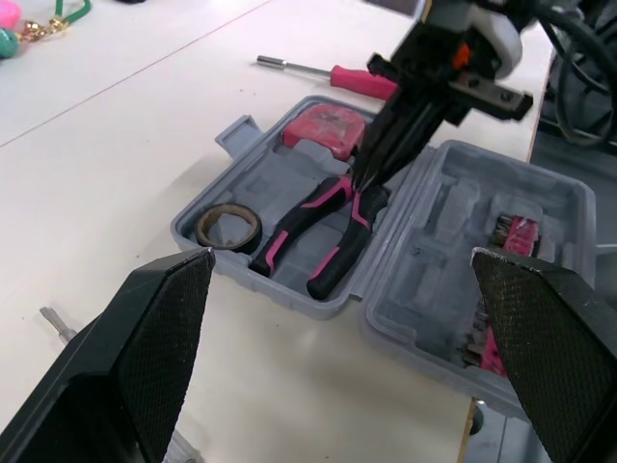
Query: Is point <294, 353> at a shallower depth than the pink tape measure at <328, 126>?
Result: yes
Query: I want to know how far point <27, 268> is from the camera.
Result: 234 millimeters
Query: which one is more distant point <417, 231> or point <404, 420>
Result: point <417, 231>
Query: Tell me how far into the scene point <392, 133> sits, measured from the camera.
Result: 237 millimeters
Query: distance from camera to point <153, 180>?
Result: 292 millimeters
